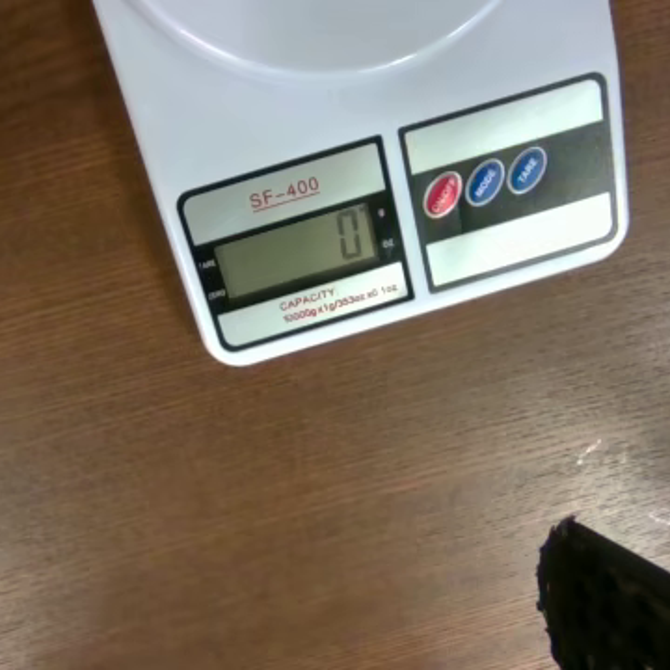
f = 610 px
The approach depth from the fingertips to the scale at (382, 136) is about 0.13 meters.
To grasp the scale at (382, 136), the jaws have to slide right.
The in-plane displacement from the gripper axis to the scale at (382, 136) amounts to 0.04 meters right and 0.04 meters up.
